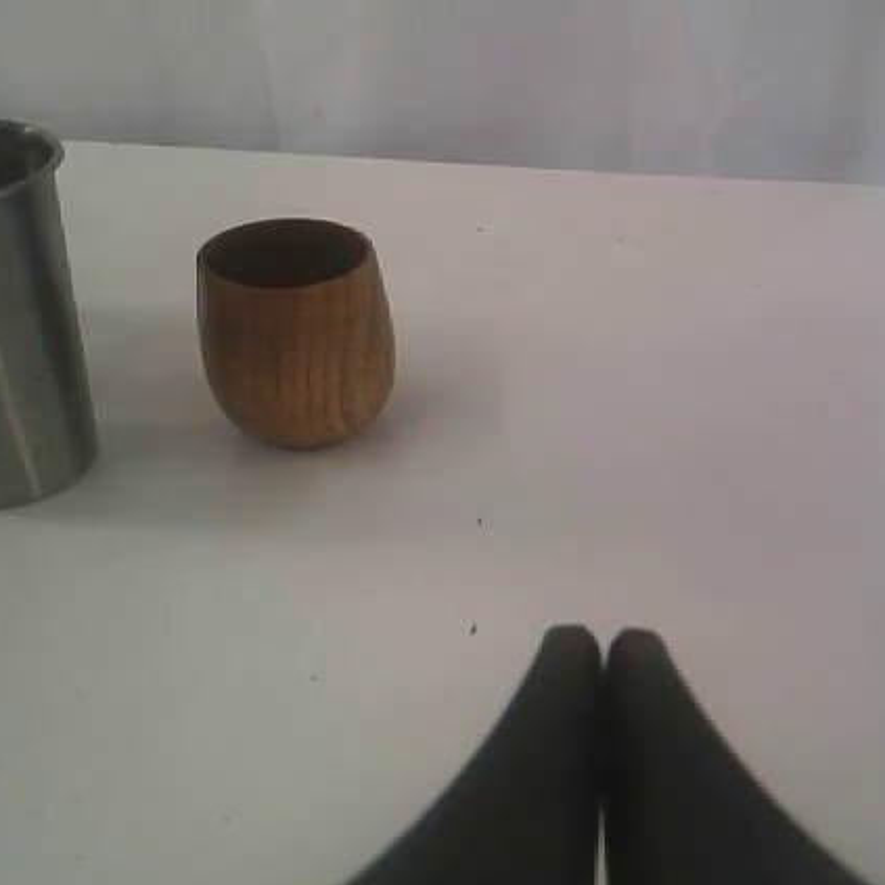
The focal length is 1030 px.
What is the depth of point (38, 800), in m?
0.305
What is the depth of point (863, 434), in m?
0.488
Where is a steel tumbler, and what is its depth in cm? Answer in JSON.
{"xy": [1, 316], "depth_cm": 36.4}
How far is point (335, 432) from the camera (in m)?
0.449
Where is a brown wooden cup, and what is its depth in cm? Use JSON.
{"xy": [298, 333], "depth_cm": 41.8}
